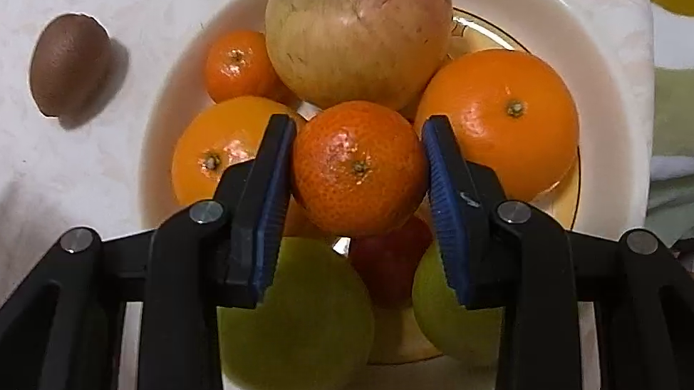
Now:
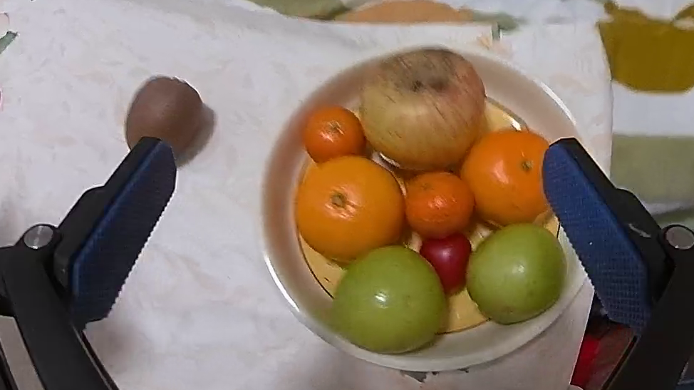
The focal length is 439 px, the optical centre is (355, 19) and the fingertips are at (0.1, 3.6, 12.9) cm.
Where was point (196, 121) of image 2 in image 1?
[103, 62]
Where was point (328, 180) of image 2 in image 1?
[211, 130]
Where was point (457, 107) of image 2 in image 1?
[392, 11]
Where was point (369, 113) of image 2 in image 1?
[269, 31]
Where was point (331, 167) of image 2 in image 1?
[213, 112]
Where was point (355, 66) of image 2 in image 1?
out of view
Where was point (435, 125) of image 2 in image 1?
[354, 40]
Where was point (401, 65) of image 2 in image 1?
out of view
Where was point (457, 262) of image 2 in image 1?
[402, 261]
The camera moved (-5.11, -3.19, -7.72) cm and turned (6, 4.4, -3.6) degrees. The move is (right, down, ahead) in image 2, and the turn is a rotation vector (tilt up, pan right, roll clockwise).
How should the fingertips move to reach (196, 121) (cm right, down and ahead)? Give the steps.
Match in image 1: (103, 62)
Lens distortion: too large to triangulate
Depth ≈ 27.4 cm
Right of the camera ≈ -10.7 cm
Down from the camera ≈ 6.8 cm
Offset = (right, down, depth) - fingertips = (-10.7, 6.8, 27.4) - (0.1, 3.6, 12.9) = (-10.8, 3.2, 14.5) cm
Is that point where the fingertips would close? no
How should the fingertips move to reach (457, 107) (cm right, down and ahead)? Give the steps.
Match in image 1: (392, 11)
Lens distortion: small
Without the rotation = (392, 11) rotated by (-6, -4.4, 3.6) degrees = (357, 58)
Shift in x = 357 - 457 = -100 px
Pixels from centre = 357 - 355 = 2 px
Depth = (focal length × move right - pixels from centre × move ahead) / shift = (439 × (-5.11) - 2 × (-7.72)) / (-100) = (-2243.29 - (-15.44)) / (-100) = -2227.85 / (-100) = 22.3 cm
Right of the camera ≈ 5.3 cm
Down from the camera ≈ 4.6 cm
Offset = (right, down, depth) - fingertips = (5.3, 4.6, 22.3) - (0.1, 3.6, 12.9) = (5.2, 1.0, 9.4) cm
Is that point where the fingertips would close? no
